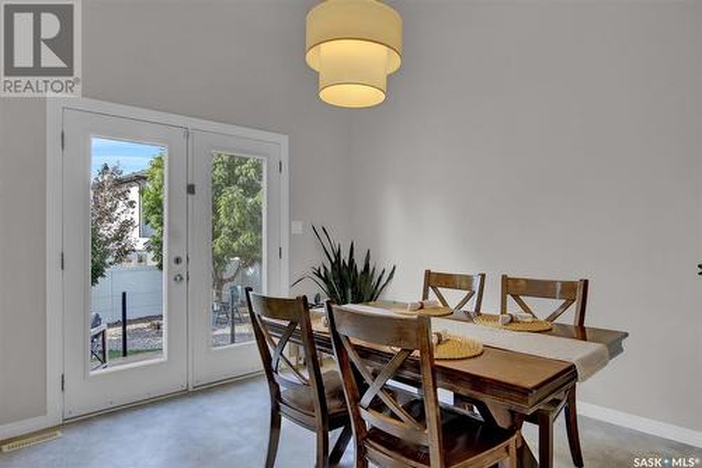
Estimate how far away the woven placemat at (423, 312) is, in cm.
233.6
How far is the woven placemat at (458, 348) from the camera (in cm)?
162.4
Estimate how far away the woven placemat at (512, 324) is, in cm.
202.5
